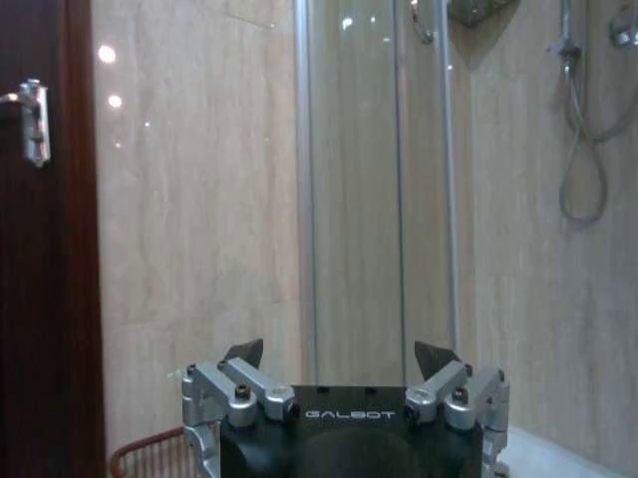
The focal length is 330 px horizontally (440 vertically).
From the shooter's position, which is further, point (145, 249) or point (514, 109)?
point (514, 109)

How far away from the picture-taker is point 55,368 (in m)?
0.759

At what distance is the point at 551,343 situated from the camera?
115.5cm

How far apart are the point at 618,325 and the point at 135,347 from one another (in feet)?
4.539

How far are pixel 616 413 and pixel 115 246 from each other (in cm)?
147.2

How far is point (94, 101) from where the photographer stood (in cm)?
72.3

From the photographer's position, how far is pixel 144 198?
2.552 feet

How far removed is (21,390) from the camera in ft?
2.421

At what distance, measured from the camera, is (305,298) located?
951 mm

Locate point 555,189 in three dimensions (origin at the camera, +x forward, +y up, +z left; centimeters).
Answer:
(114.4, 14.3, -82.8)

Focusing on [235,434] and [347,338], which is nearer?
[235,434]

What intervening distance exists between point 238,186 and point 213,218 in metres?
0.094

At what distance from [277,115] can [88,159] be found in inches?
18.55

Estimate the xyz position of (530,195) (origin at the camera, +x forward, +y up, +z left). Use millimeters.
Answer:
(1213, 135, -783)

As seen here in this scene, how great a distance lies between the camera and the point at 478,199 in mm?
1384

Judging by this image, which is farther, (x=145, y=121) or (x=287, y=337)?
(x=287, y=337)

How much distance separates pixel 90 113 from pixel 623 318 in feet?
4.972

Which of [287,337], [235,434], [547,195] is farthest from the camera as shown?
[547,195]

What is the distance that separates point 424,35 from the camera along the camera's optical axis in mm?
626

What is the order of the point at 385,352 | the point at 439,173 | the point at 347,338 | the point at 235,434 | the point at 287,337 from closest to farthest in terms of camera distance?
the point at 235,434, the point at 439,173, the point at 385,352, the point at 347,338, the point at 287,337

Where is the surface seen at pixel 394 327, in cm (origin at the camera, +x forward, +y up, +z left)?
(68.0, -13.1, -15.1)

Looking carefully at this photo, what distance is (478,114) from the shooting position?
4.540 ft

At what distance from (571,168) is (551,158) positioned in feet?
0.231
